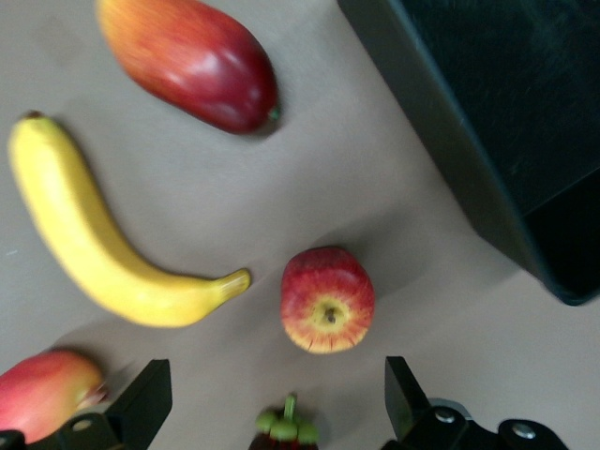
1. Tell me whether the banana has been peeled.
No, its yellow skin is still on.
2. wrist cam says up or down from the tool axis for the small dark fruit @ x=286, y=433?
down
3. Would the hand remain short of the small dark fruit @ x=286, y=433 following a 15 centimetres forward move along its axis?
no
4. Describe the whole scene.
Several pieces of fruit, including a yellow banana and a red and yellow apple, are spread out on a plain grey surface. A dark, open container sits at the upper right. Two black gripper fingers reach in from the bottom of the view.
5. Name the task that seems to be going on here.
Picking up fruit, possibly to sort into a bin
